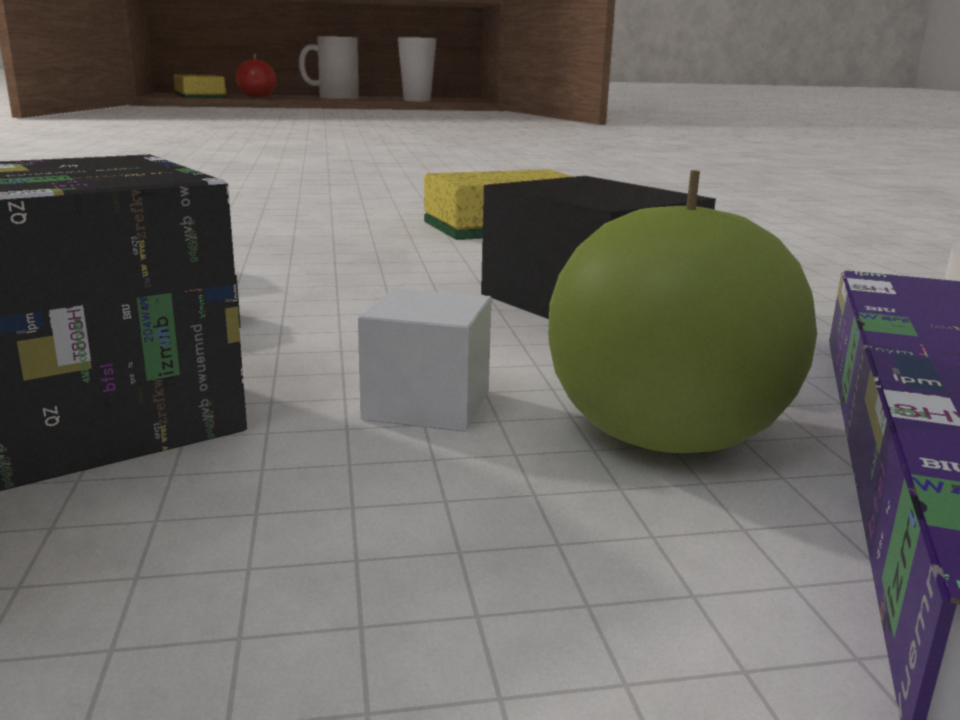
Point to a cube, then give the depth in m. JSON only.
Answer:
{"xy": [424, 358], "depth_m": 0.242}

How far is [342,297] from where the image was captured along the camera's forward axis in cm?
37.8

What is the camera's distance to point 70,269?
0.202 metres

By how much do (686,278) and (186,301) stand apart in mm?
129

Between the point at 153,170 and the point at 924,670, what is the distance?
0.705ft

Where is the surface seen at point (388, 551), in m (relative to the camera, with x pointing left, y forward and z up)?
(0.020, 0.187, -0.043)

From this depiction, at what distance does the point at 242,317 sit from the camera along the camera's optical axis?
0.346 metres

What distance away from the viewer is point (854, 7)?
362.4 cm

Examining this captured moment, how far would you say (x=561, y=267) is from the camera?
341 mm

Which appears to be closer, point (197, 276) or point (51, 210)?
point (51, 210)

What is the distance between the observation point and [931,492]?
6.22 inches

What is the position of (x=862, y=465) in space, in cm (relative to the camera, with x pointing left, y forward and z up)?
(-9.9, 21.6, -2.7)

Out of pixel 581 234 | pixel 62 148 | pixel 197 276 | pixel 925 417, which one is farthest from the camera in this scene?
pixel 62 148

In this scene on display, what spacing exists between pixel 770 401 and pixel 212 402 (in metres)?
0.150

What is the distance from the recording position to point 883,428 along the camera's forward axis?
19.4 cm

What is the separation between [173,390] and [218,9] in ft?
5.273

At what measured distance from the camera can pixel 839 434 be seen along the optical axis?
25.2cm

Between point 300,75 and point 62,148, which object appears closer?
point 62,148
